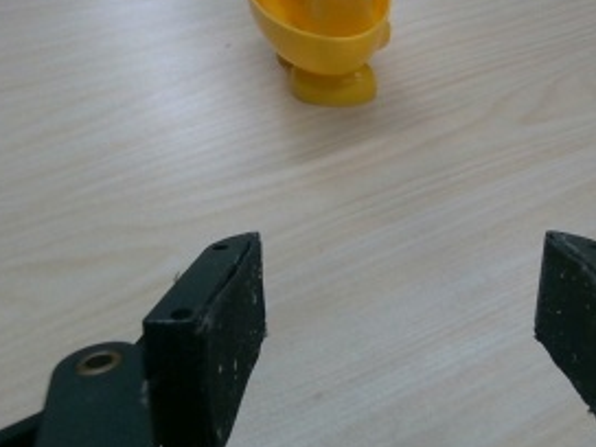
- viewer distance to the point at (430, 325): 19 cm
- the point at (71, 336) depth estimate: 20 cm
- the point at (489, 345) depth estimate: 18 cm
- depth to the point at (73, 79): 32 cm
